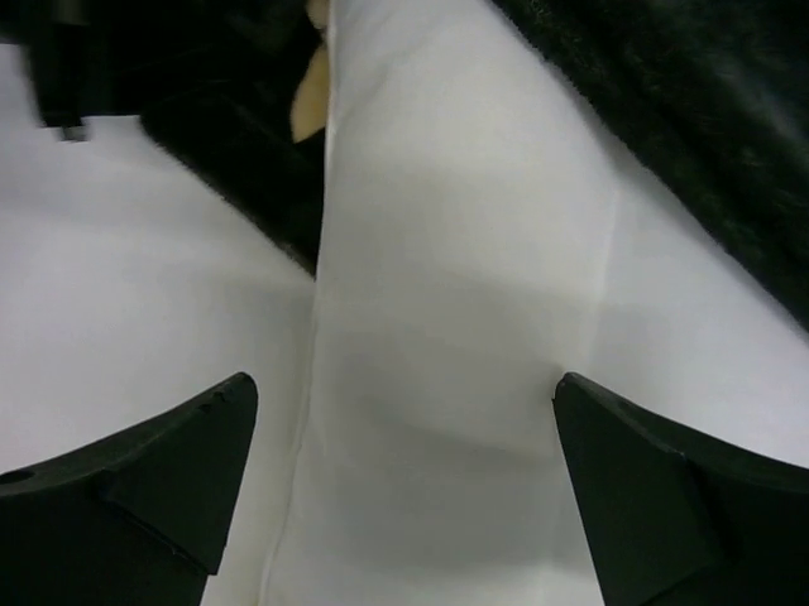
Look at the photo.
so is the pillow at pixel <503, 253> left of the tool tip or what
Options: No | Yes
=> No
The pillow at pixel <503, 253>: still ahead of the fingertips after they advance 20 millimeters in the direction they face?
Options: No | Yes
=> Yes
